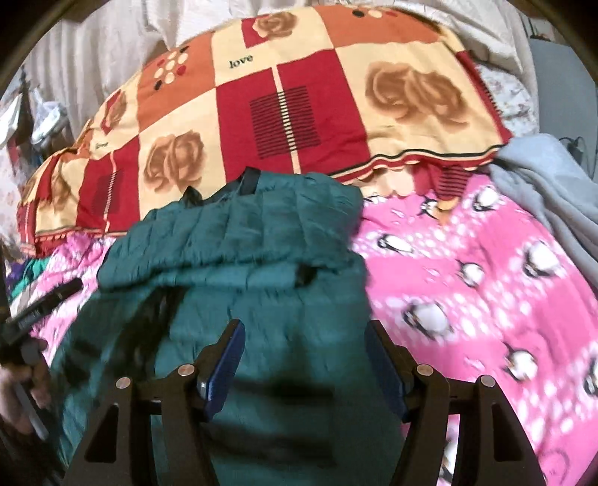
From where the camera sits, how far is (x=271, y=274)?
23.4cm

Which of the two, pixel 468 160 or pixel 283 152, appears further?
pixel 283 152

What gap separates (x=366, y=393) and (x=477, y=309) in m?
0.170

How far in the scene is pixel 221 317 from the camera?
20.9 centimetres

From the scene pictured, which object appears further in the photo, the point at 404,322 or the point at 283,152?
the point at 283,152

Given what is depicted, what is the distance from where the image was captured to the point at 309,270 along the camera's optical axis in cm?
24.4

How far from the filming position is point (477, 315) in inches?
7.70

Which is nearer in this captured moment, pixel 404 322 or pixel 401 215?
pixel 404 322

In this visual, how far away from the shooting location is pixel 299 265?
0.239 meters

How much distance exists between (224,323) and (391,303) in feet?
0.554

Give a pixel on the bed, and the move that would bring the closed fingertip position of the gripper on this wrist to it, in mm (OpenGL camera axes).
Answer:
[485,284], offset (222, 13, -86)

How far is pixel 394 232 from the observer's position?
0.339 metres

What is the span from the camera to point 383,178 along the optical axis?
0.352 metres

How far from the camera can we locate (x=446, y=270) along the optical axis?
262 millimetres

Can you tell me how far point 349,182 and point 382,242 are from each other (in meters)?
0.128

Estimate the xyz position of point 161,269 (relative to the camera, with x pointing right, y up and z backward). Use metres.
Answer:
(-0.174, -0.006, -0.251)

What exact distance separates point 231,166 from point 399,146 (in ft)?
1.028

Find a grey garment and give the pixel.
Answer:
(553, 187)

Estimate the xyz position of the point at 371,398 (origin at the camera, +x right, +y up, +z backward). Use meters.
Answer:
(0.049, -0.092, -0.136)
